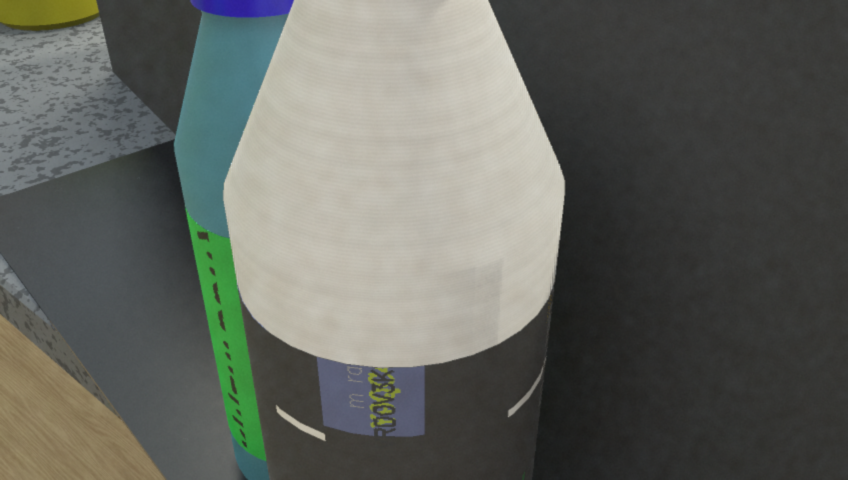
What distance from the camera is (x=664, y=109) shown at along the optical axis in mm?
155

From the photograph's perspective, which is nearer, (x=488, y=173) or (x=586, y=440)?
(x=488, y=173)

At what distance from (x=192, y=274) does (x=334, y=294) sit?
22.5 cm

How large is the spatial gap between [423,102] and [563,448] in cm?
13.8

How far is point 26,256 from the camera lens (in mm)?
344

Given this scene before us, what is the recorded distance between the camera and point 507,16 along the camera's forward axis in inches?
7.23

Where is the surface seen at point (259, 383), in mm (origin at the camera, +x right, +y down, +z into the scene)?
(-31, 27, 154)

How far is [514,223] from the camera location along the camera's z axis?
12.7 cm

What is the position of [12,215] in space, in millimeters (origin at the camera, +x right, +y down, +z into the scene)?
(-188, -11, 371)

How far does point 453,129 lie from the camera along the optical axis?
4.71 inches

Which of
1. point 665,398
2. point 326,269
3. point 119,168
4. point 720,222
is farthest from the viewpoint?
point 119,168

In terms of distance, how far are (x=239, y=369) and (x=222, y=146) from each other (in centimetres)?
6.7

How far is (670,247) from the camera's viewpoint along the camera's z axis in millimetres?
166

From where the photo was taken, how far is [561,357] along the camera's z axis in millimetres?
211

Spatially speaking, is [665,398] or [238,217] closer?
[238,217]

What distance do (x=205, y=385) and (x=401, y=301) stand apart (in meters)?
0.18

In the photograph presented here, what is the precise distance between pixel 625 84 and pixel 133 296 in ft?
0.76

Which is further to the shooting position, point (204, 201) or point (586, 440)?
point (586, 440)

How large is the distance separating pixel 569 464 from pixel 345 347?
11.8 centimetres

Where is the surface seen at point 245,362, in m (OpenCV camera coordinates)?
(-0.047, 0.032, 0.214)

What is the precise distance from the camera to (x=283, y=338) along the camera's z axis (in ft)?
0.45

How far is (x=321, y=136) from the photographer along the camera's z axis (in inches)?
4.72

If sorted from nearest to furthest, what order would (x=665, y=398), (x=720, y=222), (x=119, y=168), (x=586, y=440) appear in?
(x=720, y=222), (x=665, y=398), (x=586, y=440), (x=119, y=168)
